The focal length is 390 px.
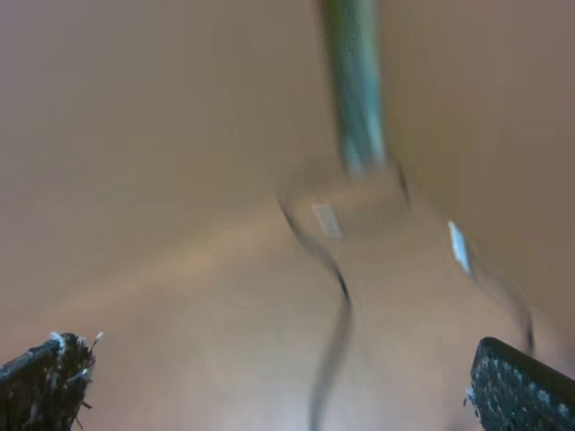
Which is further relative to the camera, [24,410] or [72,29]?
[72,29]

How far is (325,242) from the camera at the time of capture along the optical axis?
56.7cm

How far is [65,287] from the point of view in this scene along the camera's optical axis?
0.585 m

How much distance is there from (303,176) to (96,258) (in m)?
0.335

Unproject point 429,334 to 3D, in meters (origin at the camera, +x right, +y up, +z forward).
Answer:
(0.163, -0.137, 0.446)

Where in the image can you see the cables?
(343,321)

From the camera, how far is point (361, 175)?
0.643m

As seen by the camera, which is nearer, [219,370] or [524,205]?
[524,205]

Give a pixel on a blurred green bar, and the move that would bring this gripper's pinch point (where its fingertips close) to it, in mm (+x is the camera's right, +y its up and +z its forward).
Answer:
(355, 84), offset (95, 217, 446)

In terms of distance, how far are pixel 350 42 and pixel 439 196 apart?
0.764ft

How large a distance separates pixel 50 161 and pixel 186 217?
19.2 cm

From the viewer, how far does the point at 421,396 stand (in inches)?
15.98

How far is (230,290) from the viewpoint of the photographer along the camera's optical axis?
546mm

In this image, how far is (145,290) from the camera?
22.77 inches

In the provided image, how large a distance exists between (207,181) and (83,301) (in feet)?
0.890

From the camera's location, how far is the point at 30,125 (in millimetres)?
424

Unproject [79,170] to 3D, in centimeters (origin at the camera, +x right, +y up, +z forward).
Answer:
(-25.7, 5.6, 47.7)

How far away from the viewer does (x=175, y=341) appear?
0.511 meters

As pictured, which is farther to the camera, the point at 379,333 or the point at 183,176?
the point at 183,176
